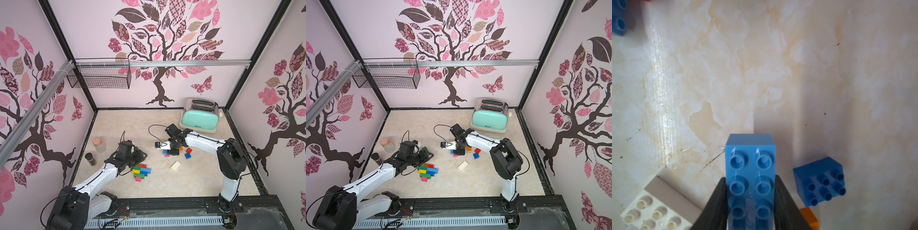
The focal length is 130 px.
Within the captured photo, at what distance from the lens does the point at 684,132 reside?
0.406 feet

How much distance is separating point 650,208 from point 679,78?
11.5 centimetres

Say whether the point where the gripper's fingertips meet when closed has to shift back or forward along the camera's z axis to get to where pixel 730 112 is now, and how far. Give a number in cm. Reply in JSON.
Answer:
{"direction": "forward", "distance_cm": 3.7}

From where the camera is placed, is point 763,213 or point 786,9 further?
point 786,9

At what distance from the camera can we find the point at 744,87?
0.133 meters

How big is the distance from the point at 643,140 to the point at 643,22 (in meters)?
0.103

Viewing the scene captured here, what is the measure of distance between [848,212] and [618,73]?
1.005 feet

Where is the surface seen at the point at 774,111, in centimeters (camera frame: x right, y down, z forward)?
(1.0, -0.4, 14.5)

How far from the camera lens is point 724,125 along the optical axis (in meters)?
0.133

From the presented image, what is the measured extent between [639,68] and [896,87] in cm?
29.2

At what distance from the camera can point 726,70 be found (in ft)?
0.413

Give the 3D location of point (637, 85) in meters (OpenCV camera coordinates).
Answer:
(-0.120, -0.026, 0.107)

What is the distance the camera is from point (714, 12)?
116 mm

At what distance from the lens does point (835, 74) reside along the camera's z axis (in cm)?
15.7

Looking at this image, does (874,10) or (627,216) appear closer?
(627,216)

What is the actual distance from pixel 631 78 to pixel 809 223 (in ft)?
0.763

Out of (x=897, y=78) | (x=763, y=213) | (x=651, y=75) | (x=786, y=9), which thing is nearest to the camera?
(x=763, y=213)

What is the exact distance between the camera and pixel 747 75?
0.433 ft

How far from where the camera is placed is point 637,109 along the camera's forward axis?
11.0cm

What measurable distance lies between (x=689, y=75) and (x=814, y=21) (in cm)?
14.2

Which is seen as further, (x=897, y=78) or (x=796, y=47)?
(x=897, y=78)

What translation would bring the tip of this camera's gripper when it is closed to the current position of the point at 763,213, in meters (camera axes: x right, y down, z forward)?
(0.009, 0.012, -0.009)

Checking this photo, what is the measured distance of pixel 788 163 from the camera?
159 millimetres

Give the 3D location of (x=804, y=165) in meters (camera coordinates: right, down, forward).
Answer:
(0.046, 0.057, 0.163)

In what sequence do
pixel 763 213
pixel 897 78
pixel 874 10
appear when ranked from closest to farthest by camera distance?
pixel 763 213, pixel 874 10, pixel 897 78

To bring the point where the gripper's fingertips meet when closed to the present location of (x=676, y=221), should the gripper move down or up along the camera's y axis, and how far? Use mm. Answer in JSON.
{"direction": "down", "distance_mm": 45}

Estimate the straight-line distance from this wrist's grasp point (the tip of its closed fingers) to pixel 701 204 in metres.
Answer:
0.087
